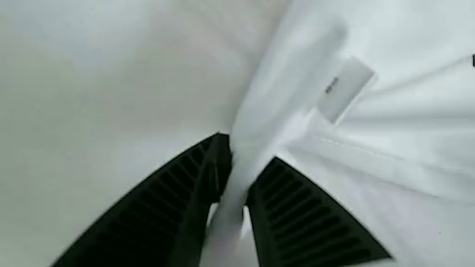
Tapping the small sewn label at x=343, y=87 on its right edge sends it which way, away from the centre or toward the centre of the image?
toward the centre

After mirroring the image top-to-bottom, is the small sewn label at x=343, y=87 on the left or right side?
right

